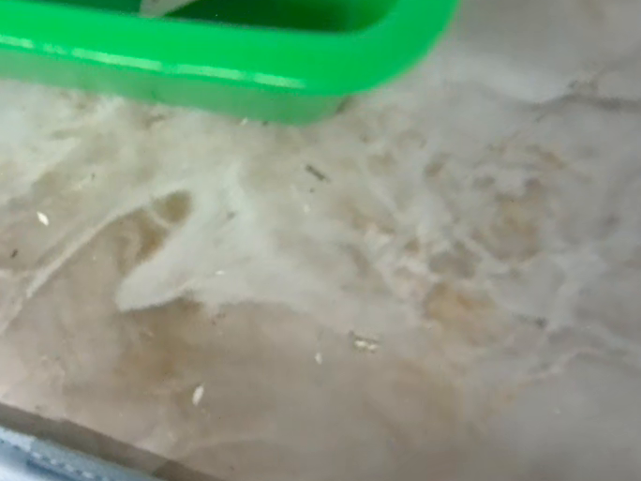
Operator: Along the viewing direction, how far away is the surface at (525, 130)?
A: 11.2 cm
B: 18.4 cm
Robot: A
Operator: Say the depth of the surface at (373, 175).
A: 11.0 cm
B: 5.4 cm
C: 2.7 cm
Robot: A
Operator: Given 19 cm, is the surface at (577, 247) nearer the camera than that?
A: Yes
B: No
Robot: A
